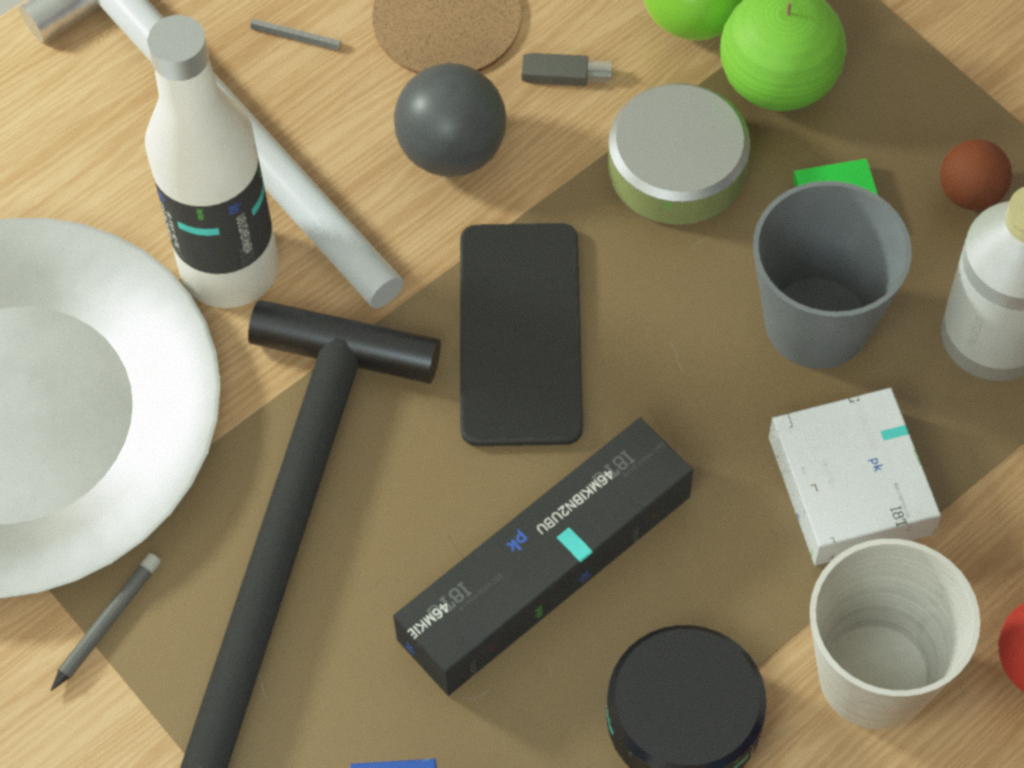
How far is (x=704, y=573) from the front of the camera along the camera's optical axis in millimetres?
1354

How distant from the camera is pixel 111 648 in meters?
1.338

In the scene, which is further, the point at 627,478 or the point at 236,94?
the point at 236,94

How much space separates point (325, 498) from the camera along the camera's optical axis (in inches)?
54.29

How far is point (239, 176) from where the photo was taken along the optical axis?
132.9 centimetres

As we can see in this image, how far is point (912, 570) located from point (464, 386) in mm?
286

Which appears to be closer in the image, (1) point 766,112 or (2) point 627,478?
(2) point 627,478

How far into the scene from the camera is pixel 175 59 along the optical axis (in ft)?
4.078

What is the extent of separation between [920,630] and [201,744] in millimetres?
394

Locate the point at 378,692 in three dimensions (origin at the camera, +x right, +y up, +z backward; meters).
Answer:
(-0.073, -0.170, -1.324)

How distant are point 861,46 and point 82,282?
50.8 cm

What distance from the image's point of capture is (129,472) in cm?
138.0

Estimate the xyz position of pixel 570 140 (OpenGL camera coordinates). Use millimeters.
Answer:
(36, 151, -1491)

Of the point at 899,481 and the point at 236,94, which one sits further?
the point at 236,94

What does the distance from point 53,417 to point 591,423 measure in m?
0.313

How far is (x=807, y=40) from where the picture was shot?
4.729 feet

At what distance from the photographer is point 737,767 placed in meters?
1.285
